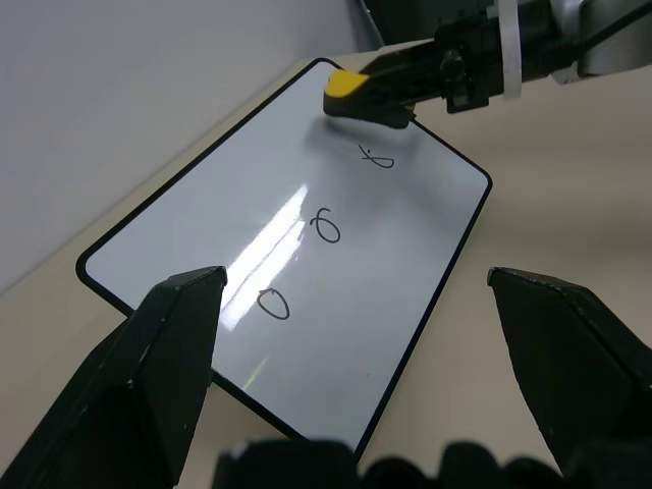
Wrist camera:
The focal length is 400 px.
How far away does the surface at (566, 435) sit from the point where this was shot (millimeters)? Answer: 73 mm
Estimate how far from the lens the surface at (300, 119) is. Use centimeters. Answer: 33.6 cm
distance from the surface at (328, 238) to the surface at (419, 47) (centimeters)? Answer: 14.7 cm
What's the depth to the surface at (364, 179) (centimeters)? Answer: 33.2 cm
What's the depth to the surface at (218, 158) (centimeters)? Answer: 29.5 cm
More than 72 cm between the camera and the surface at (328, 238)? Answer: no
